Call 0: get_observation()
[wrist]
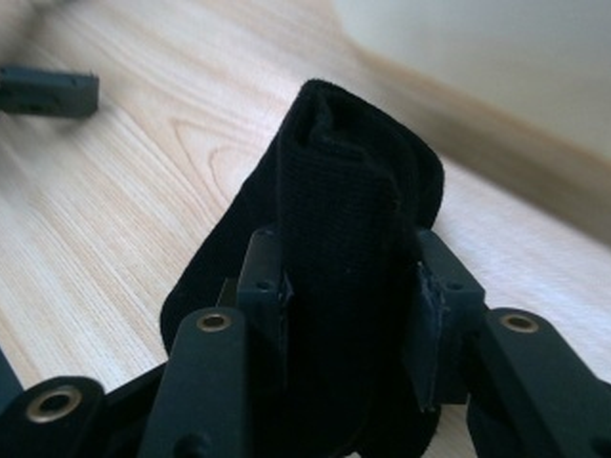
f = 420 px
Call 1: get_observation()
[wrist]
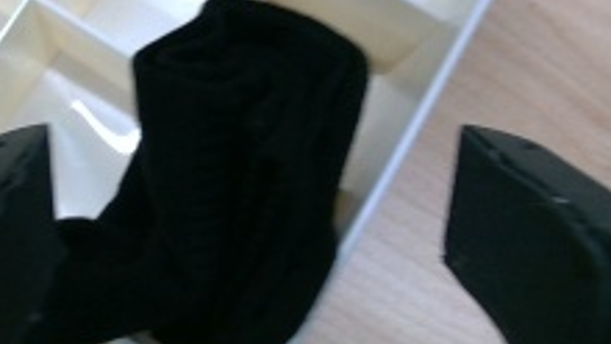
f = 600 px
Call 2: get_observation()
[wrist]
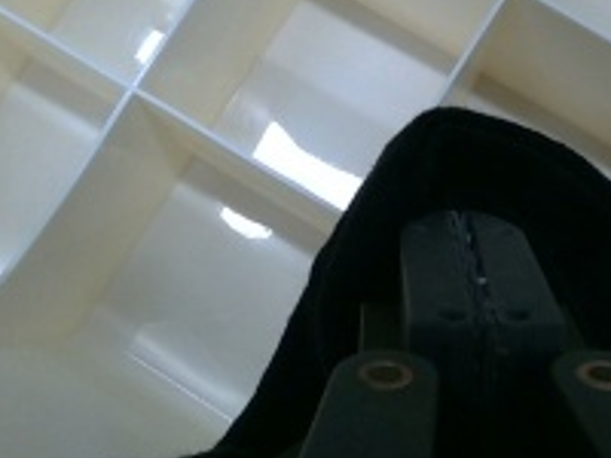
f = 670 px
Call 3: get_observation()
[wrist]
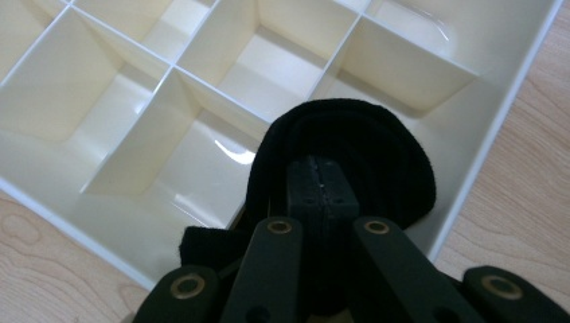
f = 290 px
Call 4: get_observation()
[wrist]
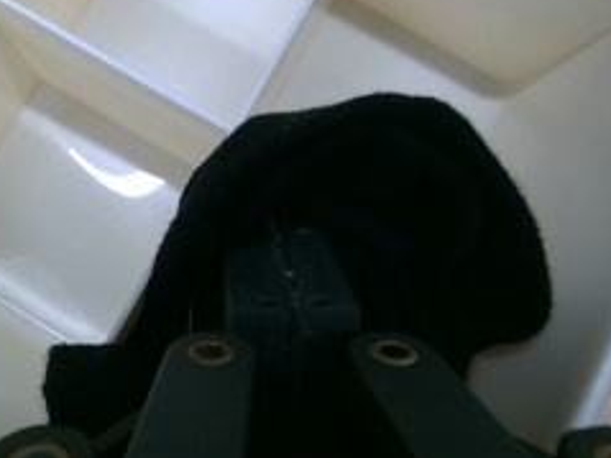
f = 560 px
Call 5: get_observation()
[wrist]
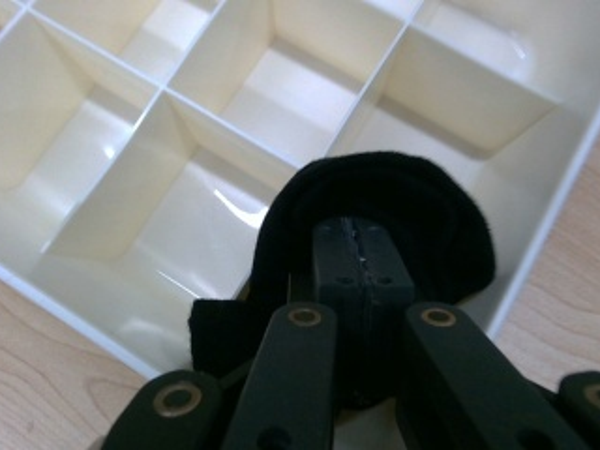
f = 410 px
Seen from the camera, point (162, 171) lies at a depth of 166 millimetres.
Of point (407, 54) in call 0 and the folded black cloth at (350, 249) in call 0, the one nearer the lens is the folded black cloth at (350, 249) in call 0.
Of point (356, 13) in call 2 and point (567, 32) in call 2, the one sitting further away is point (356, 13) in call 2.
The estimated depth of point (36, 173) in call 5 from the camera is 182 millimetres.
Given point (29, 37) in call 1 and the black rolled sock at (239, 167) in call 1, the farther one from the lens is point (29, 37) in call 1.
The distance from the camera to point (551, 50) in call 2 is 156 millimetres.
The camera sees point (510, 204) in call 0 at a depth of 132 millimetres.
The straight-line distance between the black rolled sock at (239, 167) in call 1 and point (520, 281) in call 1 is 76 millimetres.
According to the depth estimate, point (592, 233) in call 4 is 97 millimetres from the camera.
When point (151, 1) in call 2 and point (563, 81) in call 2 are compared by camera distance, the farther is point (151, 1) in call 2.
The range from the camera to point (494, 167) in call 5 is 169 millimetres.
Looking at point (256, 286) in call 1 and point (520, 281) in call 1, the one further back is point (256, 286) in call 1.
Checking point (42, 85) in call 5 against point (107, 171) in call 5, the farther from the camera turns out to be point (42, 85) in call 5.
